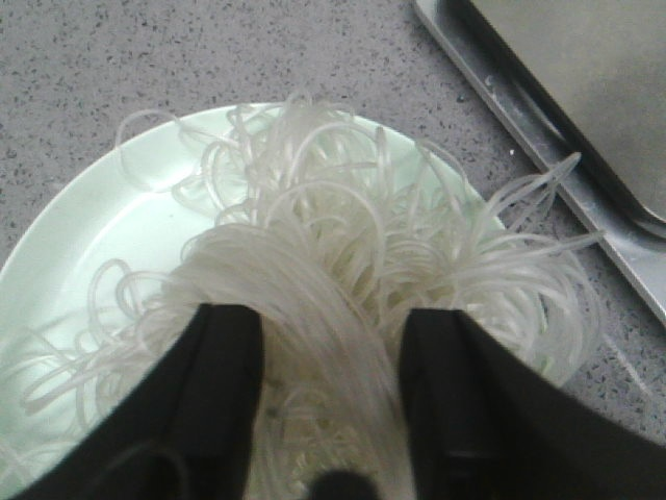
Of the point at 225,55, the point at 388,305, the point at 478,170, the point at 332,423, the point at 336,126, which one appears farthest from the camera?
the point at 225,55

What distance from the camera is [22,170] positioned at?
8.17 inches

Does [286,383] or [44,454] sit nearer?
[286,383]

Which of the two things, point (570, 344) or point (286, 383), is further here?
point (570, 344)

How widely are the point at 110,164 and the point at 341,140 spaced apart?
0.278 ft

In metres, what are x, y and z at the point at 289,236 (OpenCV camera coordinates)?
(-0.013, 0.003, 0.150)

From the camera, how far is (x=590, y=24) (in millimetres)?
186

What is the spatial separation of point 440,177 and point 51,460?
0.154 m

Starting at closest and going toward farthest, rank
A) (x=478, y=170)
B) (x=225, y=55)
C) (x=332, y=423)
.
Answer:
(x=332, y=423) < (x=478, y=170) < (x=225, y=55)

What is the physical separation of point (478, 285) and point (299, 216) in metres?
0.057

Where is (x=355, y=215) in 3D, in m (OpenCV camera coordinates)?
(0.007, -0.004, 0.156)

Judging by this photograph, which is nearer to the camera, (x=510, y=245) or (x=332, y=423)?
(x=332, y=423)

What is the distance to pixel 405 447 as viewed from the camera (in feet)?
0.386

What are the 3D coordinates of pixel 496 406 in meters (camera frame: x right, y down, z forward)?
(0.026, 0.029, 0.083)

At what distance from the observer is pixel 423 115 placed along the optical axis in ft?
0.703

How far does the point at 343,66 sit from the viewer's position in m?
0.224

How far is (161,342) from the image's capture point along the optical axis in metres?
0.155

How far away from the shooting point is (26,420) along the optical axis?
0.160m

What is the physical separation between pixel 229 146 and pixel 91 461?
139mm

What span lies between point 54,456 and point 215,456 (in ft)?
0.386

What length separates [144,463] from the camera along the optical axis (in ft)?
0.228

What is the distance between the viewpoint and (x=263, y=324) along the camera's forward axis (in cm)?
12.9

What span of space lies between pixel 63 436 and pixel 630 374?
0.620 feet
